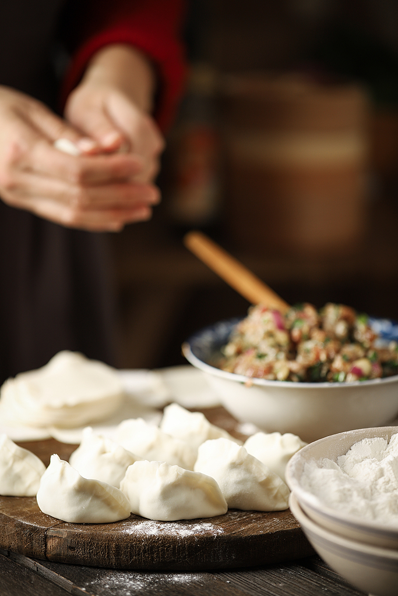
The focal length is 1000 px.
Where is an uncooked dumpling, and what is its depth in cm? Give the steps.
Position in the image: (172, 493)
Edge pixels: (120, 483), (225, 503)
Span in pixels = sqrt((225 - 120)**2 + (503 - 483)**2) = 107 px
Physical span ~ 6.8 cm
Distance from the camera = focal length * physical span / span in pixels = 1000 * 6.8 / 107 = 63.6 cm
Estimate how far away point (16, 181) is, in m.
0.835
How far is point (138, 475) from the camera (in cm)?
64.2
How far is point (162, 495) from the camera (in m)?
0.630
